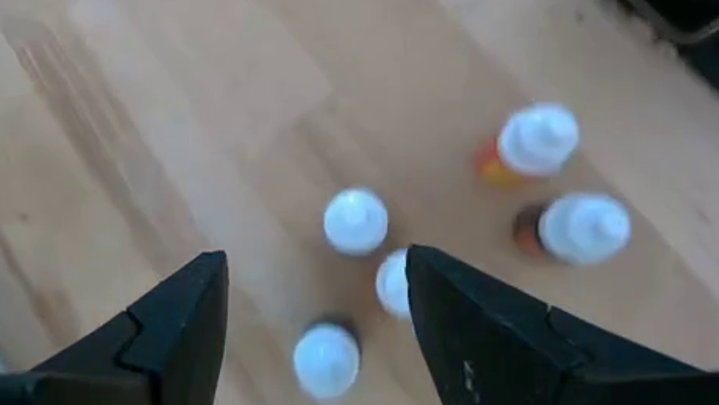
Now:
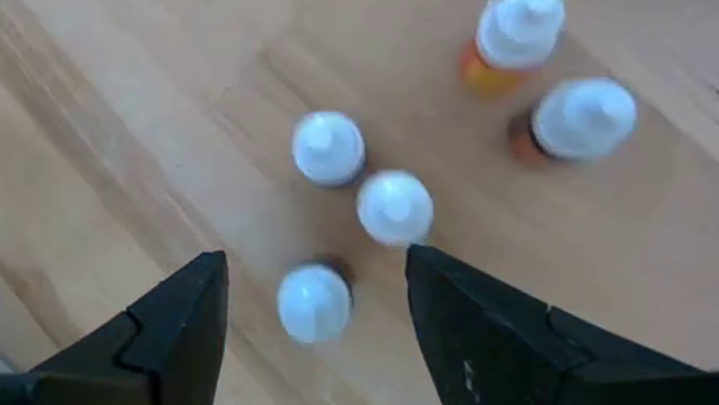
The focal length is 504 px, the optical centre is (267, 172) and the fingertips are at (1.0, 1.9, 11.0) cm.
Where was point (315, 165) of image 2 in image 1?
[343, 236]
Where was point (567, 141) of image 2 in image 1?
[568, 245]
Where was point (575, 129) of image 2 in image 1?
[576, 237]
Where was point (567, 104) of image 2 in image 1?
[572, 214]
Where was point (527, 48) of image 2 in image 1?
[543, 161]
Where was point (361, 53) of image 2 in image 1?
[390, 136]
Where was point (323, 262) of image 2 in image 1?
[338, 324]
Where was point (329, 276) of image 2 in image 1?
[343, 338]
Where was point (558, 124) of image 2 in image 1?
[562, 230]
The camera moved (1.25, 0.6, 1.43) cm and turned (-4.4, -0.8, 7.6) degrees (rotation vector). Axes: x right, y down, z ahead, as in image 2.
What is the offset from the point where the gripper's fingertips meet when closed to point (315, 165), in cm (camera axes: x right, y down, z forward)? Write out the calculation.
In image 1: (343, 236)
Lens distortion: small
With the camera's turn undone = (343, 236) rotated by (4.4, 0.8, -7.6) degrees = (355, 186)
Shift in x = 355 - 315 = 40 px
Pixels from centre = 355 - 267 = 88 px
Depth = (focal length * move right - pixels from centre * move ahead) / shift = (504 * 1.25 - 88 * 1.43) / 40 = (630 - 125.84) / 40 = 504.16 / 40 = 12.6 cm
Right of the camera = (x - centre x) * depth / focal length = (315 - 267) * 12.6 / 504 = 1.2 cm
Down from the camera = (y - centre y) * depth / focal length = (165 - 172) * 12.6 / 504 = -0.2 cm
From the fingertips = (right, down, depth) - fingertips = (1.2, -0.2, 12.6) - (1.0, 1.9, 11.0) = (0.2, -2.1, 1.6) cm
If I closed now, would that point be between the fingertips? no
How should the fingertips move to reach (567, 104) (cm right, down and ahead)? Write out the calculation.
In image 1: (572, 214)
Lens distortion: small
With the camera's turn undone = (572, 214) rotated by (4.4, 0.8, -7.6) degrees = (582, 134)
Shift in y = 134 - 104 = 30 px
Pixels from centre = 134 - 172 = -38 px
Depth = (focal length * move down - pixels from centre * move ahead) / shift = (504 * 0.6 - (-38) * 1.43) / 30 = (302.4 - (-54.34)) / 30 = 356.74 / 30 = 11.9 cm
Right of the camera = (x - centre x) * depth / focal length = (567 - 267) * 11.9 / 504 = 7.1 cm
Down from the camera = (y - centre y) * depth / focal length = (104 - 172) * 11.9 / 504 = -1.6 cm
From the fingertips = (right, down, depth) - fingertips = (7.1, -1.6, 11.9) - (1.0, 1.9, 11.0) = (6.1, -3.5, 0.9) cm
If I closed now, would that point be between the fingertips? no
